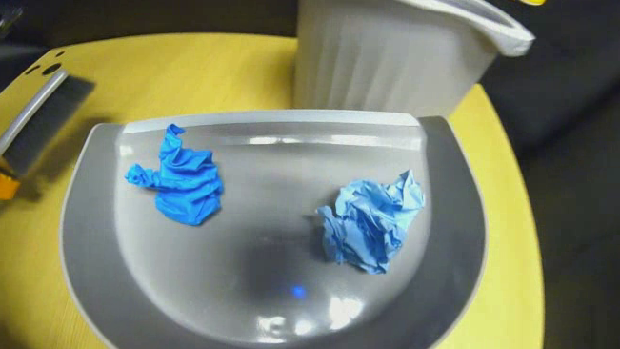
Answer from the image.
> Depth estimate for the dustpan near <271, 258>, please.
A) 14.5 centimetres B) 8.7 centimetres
A
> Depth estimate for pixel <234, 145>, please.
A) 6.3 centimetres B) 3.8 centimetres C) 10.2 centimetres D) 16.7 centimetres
D
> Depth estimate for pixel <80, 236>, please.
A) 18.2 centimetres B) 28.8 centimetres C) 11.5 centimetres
C
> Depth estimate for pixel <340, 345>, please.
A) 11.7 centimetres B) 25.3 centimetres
A
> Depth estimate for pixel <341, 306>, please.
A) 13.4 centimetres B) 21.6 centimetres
A
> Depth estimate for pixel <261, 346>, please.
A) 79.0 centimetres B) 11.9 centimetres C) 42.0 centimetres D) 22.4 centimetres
B
